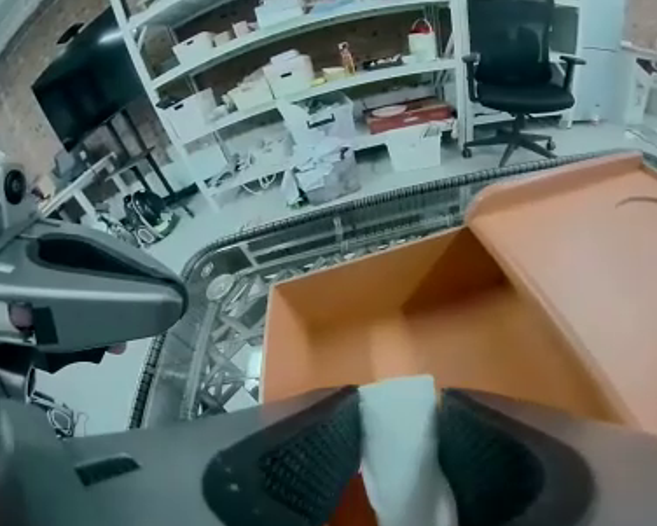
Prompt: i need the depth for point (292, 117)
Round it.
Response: The depth of point (292, 117) is 1.5 m.

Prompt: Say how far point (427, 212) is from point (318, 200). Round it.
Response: As the crow flies, point (427, 212) to point (318, 200) is 1.4 m.

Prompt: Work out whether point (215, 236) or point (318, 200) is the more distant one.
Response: Looking at point (215, 236) and point (318, 200), the one further back is point (215, 236).

